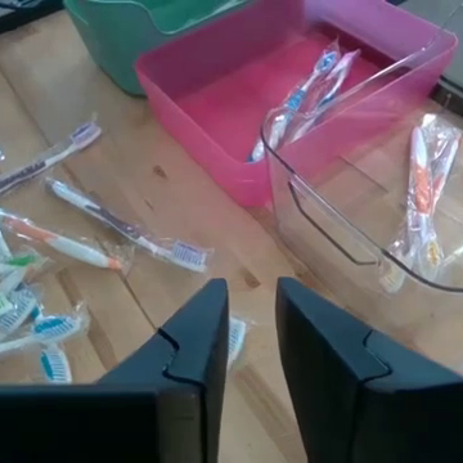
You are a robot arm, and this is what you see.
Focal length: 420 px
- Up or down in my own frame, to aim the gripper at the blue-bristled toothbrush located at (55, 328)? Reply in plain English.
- In the gripper's own frame, the vertical direction toward the blue-bristled toothbrush located at (55, 328) is down.
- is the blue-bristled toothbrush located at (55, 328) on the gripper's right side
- no
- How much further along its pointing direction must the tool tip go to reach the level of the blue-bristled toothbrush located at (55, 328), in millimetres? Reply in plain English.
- The remaining forward travel before the fingers are even with the blue-bristled toothbrush located at (55, 328) is 168 millimetres.
